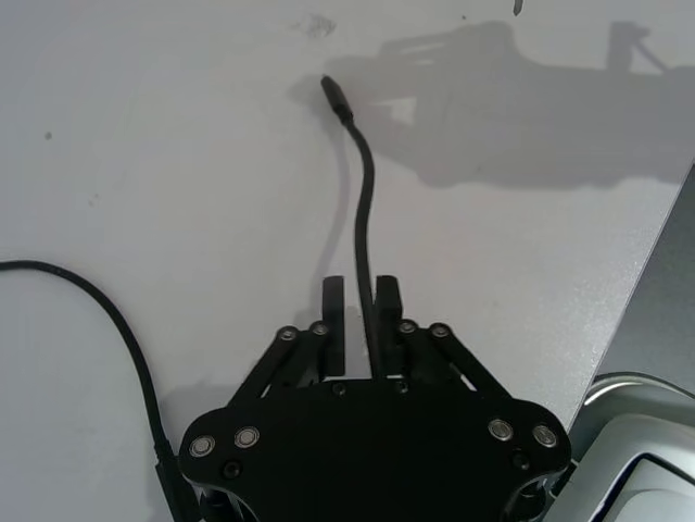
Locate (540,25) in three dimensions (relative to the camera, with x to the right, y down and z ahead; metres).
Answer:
(0.103, -0.128, 0.226)

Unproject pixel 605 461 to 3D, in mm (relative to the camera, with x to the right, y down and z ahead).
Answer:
(349, 265, 575)

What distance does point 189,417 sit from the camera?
19.8 centimetres

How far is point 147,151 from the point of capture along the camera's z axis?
252 mm

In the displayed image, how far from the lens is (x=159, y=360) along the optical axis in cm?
21.0

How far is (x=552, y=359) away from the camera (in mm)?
175

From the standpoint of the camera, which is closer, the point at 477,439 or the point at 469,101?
the point at 477,439

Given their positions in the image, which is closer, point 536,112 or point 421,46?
point 536,112

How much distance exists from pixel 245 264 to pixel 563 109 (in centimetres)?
17.5

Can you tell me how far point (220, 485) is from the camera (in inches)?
3.60

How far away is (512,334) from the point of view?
7.13 inches

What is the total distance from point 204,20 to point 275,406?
0.269 meters

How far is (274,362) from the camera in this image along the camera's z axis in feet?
0.456

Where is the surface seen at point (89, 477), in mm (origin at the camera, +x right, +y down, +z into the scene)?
(-121, 99, 198)

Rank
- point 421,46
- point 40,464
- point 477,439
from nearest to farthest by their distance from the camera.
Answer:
point 477,439 → point 40,464 → point 421,46

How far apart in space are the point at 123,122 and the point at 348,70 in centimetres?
14.3

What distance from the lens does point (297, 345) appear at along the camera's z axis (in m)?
0.146

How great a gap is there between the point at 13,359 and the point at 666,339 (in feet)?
3.323

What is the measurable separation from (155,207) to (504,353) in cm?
19.6

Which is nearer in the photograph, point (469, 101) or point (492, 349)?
point (492, 349)

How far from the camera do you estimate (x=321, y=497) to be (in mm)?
88

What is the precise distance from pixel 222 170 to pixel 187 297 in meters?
0.073

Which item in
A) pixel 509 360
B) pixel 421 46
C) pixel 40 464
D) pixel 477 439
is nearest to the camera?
pixel 477 439
